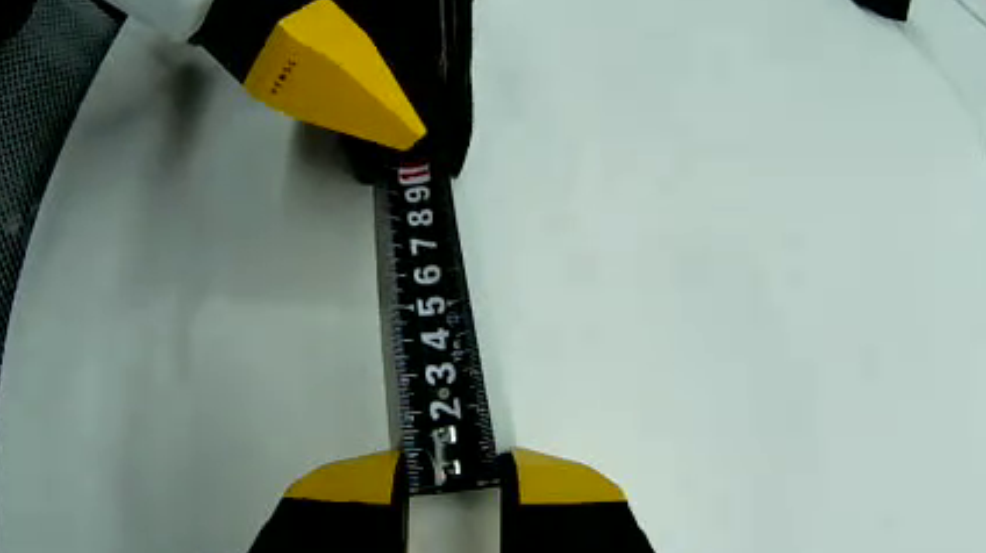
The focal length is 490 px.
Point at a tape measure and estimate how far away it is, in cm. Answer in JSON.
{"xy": [438, 396], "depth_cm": 11.4}
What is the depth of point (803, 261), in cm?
15.3
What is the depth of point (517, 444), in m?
0.127
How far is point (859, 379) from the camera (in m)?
0.127
